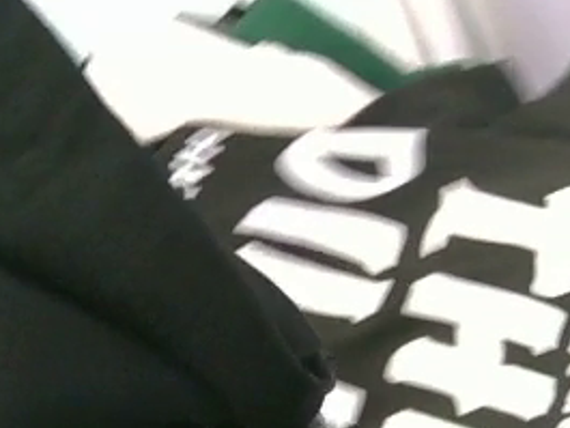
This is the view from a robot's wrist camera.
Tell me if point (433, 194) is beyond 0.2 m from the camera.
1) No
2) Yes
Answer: 2
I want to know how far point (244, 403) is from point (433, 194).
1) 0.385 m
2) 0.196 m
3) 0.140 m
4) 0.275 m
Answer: 3
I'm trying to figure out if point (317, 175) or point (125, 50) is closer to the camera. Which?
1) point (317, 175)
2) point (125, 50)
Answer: 1
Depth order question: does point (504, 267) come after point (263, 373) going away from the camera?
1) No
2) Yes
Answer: 2
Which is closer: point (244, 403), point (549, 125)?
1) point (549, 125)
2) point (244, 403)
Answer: 2
